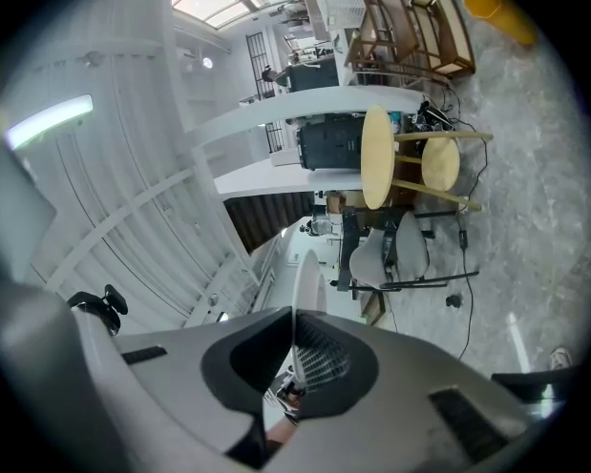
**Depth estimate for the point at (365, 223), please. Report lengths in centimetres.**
About 182 cm from the camera.

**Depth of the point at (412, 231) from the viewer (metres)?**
About 0.74 m.

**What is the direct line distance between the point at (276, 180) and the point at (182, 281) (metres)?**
~1.92 m

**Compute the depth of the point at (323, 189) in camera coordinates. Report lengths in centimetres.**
The depth is 164 cm.

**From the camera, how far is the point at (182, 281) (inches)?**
64 in.

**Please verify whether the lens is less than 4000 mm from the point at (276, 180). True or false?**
True.

